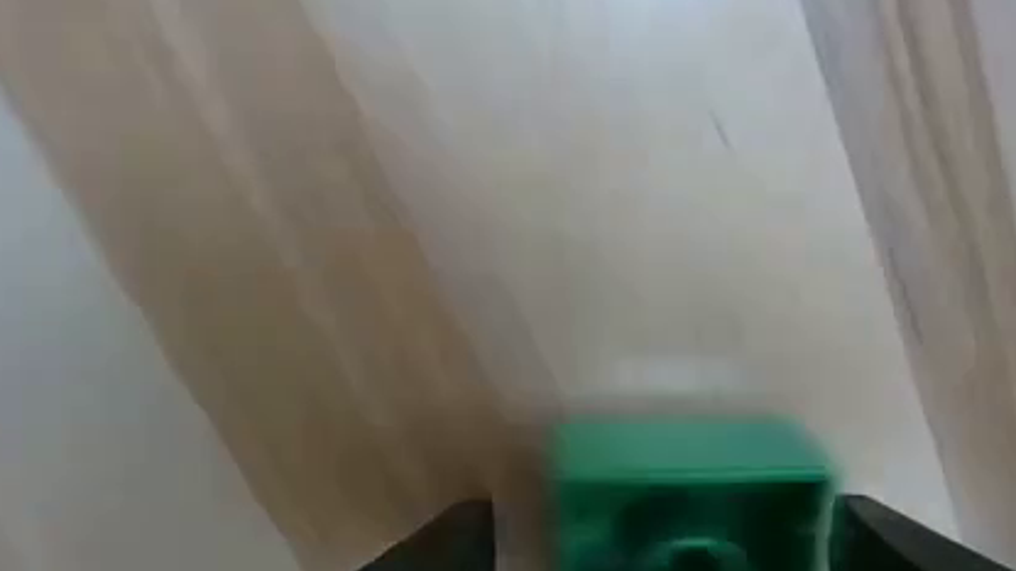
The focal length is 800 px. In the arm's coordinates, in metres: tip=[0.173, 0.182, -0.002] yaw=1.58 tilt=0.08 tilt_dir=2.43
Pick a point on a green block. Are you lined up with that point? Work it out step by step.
Green block: pixel (681, 564)
Spot straight below the gripper: (660, 536)
Error right in the picture: about 0.003 m
Error up in the picture: about -0.006 m
Picture right, in the arm's axes = (cos(yaw), sin(yaw)) = (cos(1.58), sin(1.58)) = (-0.009, 1.000)
Picture up, in the arm's axes = (-sin(yaw), cos(yaw)) = (-1.000, -0.009)
Move = error right * picture right + error up * picture up = 0.003 * (-0.009, 1.000) + (-0.006) * (-1.000, -0.009) = (0.006, 0.003) m
New position = tip + move = (0.173, 0.182) + (0.006, 0.003) = (0.179, 0.185) m
Distance to move = sqrt(0.006^2 + 0.003^2) = 0.007 m
Lined up (within 0.02 m)? 0.007 < 0.02, so yes
